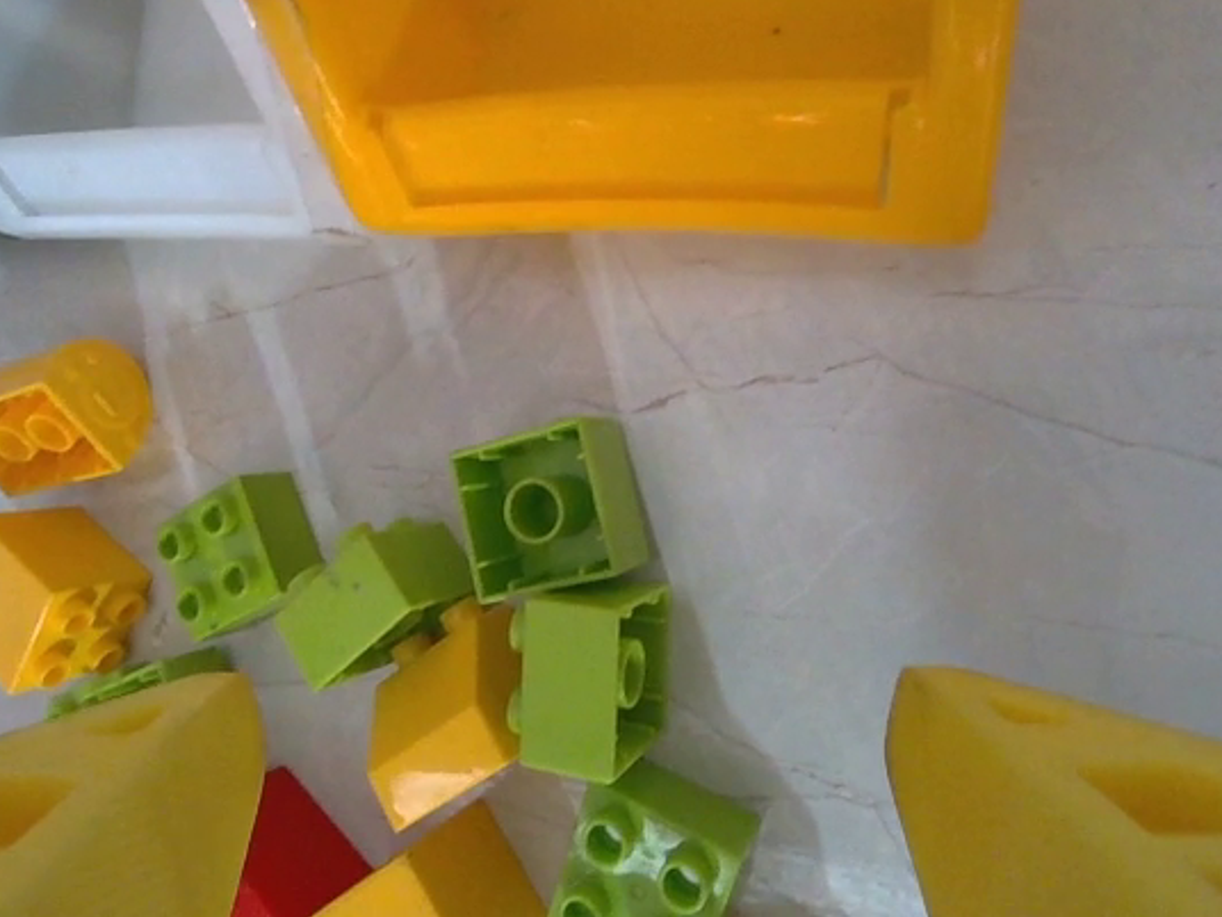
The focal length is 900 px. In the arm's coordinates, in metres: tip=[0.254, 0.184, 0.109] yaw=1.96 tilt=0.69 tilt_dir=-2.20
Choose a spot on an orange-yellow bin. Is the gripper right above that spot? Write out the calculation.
Orange-yellow bin: pixel (534, 28)
Where the gripper would land: (763, 599)
Error right in the picture ≈ -0.044 m
Error up in the picture ≈ 0.127 m
Picture right, in the arm's axes = (cos(yaw), sin(yaw)) = (cos(1.96), sin(1.96)) = (-0.379, 0.925)
Picture up, in the arm's axes = (-sin(yaw), cos(yaw)) = (-0.925, -0.379)
Move = error right × picture right + error up × picture up = -0.044 × (-0.379, 0.925) + 0.127 × (-0.925, -0.379) = (-0.101, -0.089) m
New position = tip + move = (0.254, 0.184) + (-0.101, -0.089) = (0.153, 0.095) m
Distance to move = √((-0.101)² + (-0.089)²) = 0.135 m
Lined up (within 0.02 m)? 0.135 ≥ 0.02, so no
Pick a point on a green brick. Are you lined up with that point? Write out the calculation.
Green brick: pixel (550, 496)
Where the gripper would land: (763, 599)
Error right in the picture ≈ -0.040 m
Error up in the picture ≈ 0.022 m
Picture right, in the arm's axes = (cos(yaw), sin(yaw)) = (cos(1.96), sin(1.96)) = (-0.379, 0.925)
Picture up, in the arm's axes = (-sin(yaw), cos(yaw)) = (-0.925, -0.379)
Move = error right × picture right + error up × picture up = -0.040 × (-0.379, 0.925) + 0.022 × (-0.925, -0.379) = (-0.005, -0.045) m
New position = tip + move = (0.254, 0.184) + (-0.005, -0.045) = (0.249, 0.139) m
Distance to move = √((-0.005)² + (-0.045)²) = 0.045 m
Lined up (within 0.02 m)? 0.045 ≥ 0.02, so no
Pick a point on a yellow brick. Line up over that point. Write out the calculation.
Yellow brick: pixel (44, 598)
Where the gripper would land: (763, 599)
Error right in the picture ≈ -0.175 m
Error up in the picture ≈ -0.004 m
Picture right, in the arm's axes = (cos(yaw), sin(yaw)) = (cos(1.96), sin(1.96)) = (-0.379, 0.925)
Picture up, in the arm's axes = (-sin(yaw), cos(yaw)) = (-0.925, -0.379)
Move = error right × picture right + error up × picture up = -0.175 × (-0.379, 0.925) + (-0.004) × (-0.925, -0.379) = (0.070, -0.160) m
New position = tip + move = (0.254, 0.184) + (0.070, -0.160) = (0.324, 0.024) m
Distance to move = √(0.070² + (-0.160)²) = 0.175 m
Lined up already (within 0.02 m)? 0.175 ≥ 0.02, so no
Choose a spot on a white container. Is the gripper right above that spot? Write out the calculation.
White container: pixel (23, 12)
Where the gripper would land: (763, 599)
Error right in the picture ≈ -0.176 m
Error up in the picture ≈ 0.147 m
Picture right, in the arm's axes = (cos(yaw), sin(yaw)) = (cos(1.96), sin(1.96)) = (-0.379, 0.925)
Picture up, in the arm's axes = (-sin(yaw), cos(yaw)) = (-0.925, -0.379)
Move = error right × picture right + error up × picture up = -0.176 × (-0.379, 0.925) + 0.147 × (-0.925, -0.379) = (-0.069, -0.219) m
New position = tip + move = (0.254, 0.184) + (-0.069, -0.219) = (0.185, -0.035) m
Distance to move = √((-0.069)² + (-0.219)²) = 0.230 m
Lined up (within 0.02 m)? 0.230 ≥ 0.02, so no
